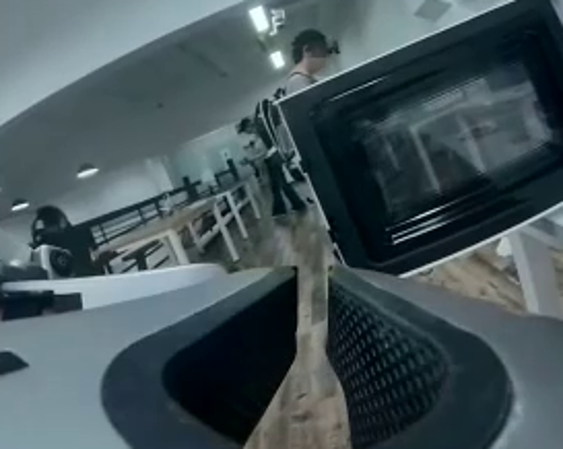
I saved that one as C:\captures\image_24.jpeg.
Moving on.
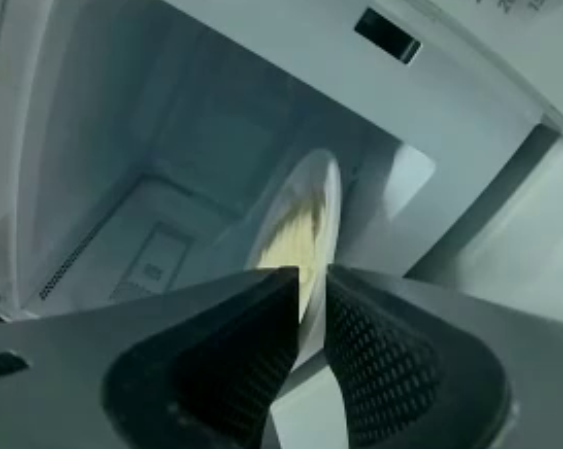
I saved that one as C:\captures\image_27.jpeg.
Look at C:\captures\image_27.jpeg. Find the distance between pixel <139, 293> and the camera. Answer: 1 foot
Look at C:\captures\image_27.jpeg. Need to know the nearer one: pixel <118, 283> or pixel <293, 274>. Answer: pixel <293, 274>
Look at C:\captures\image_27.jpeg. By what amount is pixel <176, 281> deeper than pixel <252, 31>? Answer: 1 foot
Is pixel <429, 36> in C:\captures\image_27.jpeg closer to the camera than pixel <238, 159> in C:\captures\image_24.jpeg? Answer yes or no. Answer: yes
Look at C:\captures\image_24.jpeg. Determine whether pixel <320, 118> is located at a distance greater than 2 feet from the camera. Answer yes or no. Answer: no
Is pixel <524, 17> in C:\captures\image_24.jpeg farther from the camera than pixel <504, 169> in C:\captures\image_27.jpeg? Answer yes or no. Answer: yes
